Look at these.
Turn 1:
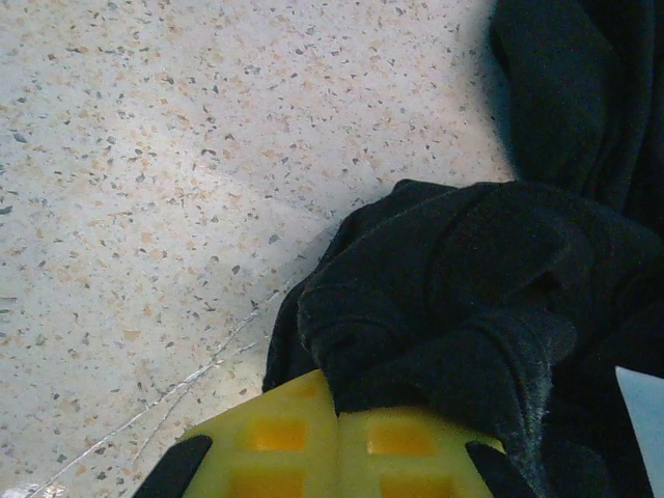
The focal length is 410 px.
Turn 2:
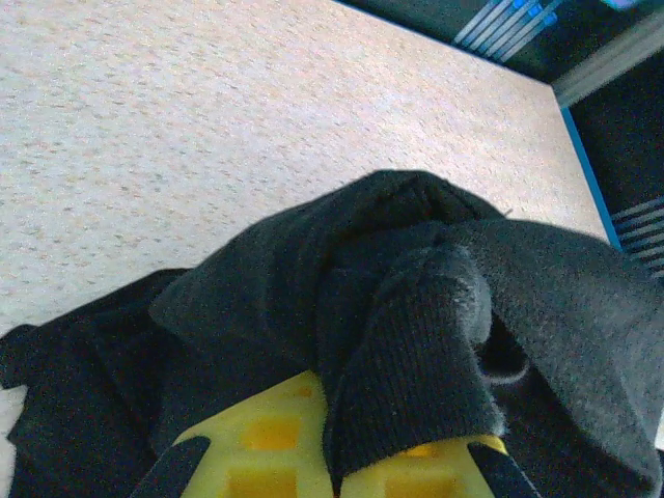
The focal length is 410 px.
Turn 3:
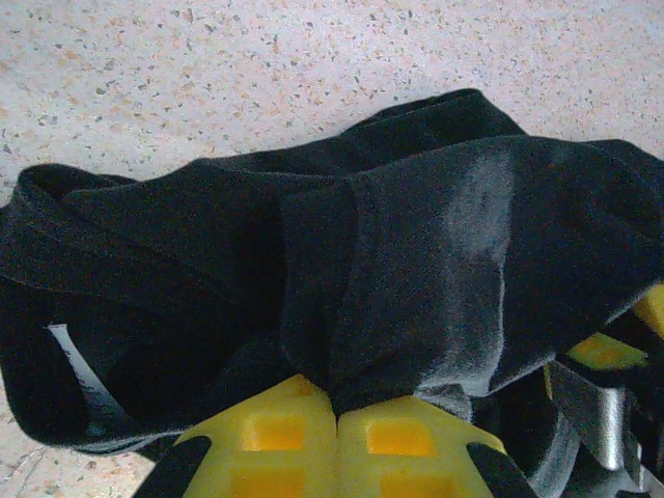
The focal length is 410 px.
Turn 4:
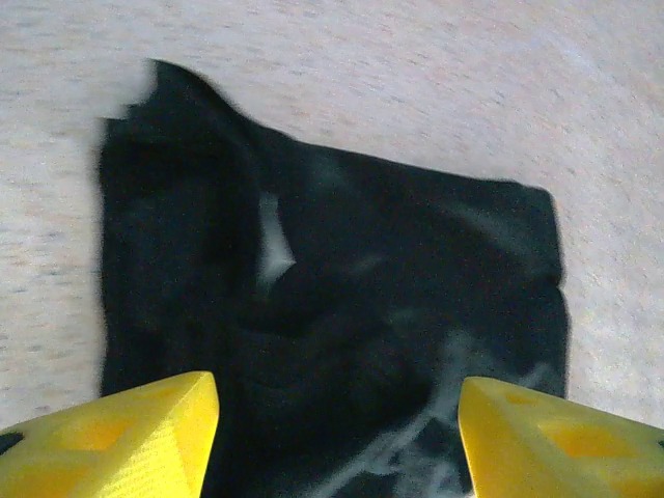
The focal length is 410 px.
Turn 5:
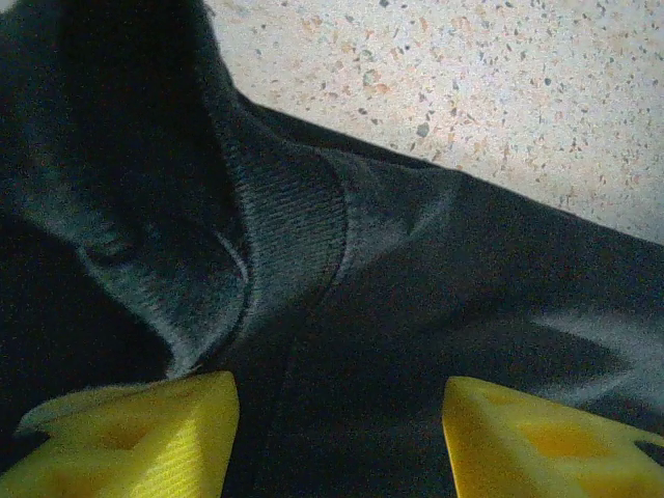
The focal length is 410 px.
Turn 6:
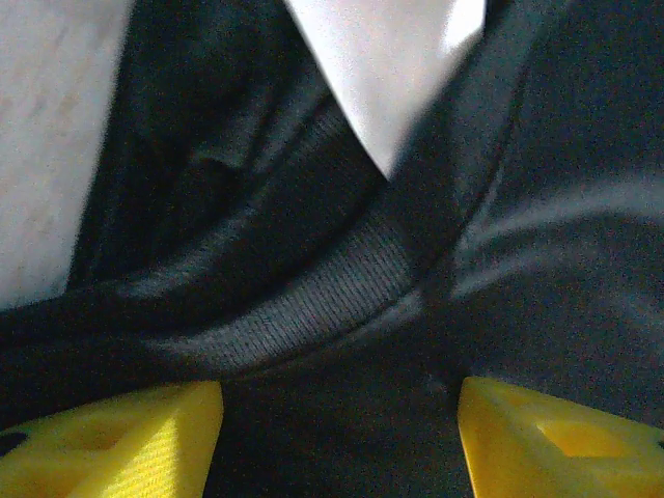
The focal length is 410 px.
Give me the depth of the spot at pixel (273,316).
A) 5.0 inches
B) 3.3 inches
B
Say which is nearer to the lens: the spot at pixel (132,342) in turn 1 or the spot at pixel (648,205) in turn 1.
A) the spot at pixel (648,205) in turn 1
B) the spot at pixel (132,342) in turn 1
B
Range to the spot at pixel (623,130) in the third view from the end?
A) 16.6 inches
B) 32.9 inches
A
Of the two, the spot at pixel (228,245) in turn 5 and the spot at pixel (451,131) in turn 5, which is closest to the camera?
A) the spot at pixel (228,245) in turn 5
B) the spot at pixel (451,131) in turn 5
A
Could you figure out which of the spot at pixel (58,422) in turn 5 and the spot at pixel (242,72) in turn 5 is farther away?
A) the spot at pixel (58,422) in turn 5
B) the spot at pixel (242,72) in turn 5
B
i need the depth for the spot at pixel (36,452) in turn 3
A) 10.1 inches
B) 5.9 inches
B
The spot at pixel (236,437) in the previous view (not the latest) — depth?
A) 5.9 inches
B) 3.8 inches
B
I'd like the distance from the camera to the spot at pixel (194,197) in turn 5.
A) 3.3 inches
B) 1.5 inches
A
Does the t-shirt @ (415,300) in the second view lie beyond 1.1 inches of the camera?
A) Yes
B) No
A
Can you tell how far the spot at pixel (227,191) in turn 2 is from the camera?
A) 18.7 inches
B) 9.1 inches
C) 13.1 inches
C
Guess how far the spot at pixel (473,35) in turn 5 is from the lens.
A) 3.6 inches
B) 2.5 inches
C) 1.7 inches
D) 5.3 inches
D
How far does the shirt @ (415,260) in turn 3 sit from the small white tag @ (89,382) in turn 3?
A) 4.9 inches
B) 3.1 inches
A
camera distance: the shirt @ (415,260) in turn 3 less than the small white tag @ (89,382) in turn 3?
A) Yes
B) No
A
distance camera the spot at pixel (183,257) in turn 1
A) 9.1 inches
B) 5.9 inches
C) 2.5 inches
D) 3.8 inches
B
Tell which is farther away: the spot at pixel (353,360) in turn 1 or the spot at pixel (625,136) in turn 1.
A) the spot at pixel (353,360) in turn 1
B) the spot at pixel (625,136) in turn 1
B
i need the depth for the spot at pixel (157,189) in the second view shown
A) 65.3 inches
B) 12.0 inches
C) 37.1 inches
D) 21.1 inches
B
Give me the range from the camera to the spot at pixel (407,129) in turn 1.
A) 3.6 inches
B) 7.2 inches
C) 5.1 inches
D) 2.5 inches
B
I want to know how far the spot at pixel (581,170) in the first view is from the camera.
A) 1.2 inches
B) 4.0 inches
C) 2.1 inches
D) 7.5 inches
D
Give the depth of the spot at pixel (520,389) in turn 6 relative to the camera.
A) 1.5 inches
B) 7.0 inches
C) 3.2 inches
C
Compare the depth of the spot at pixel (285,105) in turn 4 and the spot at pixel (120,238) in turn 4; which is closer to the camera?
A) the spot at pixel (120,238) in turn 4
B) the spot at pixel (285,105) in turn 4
A
